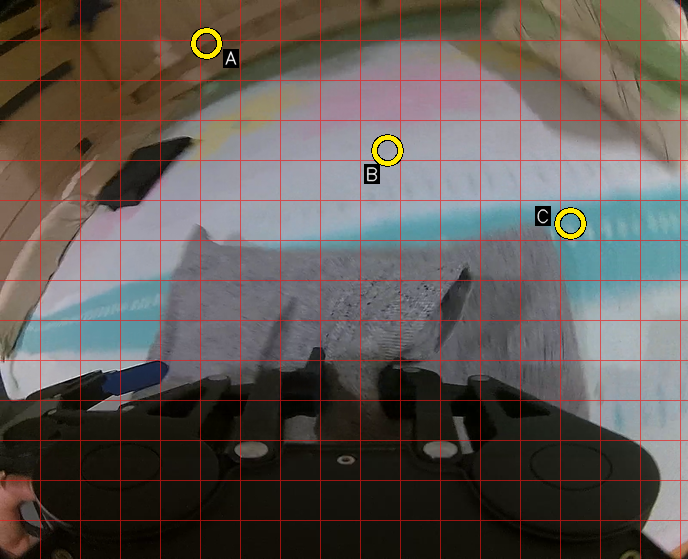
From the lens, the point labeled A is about 882 millimeters away.
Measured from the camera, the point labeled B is 332 millimeters away.
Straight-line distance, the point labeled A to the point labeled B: 1126 millimeters.
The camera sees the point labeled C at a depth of 201 millimeters.
